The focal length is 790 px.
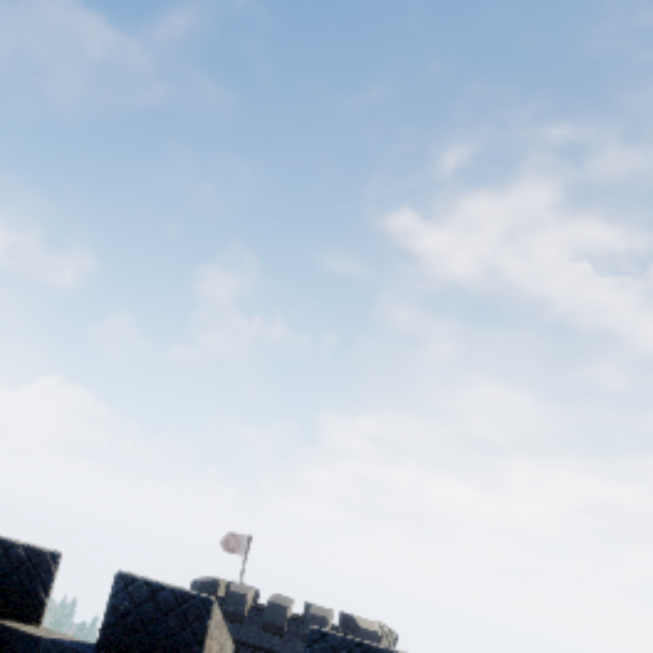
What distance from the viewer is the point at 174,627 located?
9.27 metres

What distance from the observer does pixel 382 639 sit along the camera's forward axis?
49.3m

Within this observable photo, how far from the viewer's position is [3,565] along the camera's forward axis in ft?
32.1

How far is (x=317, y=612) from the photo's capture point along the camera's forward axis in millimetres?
48079

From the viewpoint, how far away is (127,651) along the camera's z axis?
925cm

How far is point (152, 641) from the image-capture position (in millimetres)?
9242
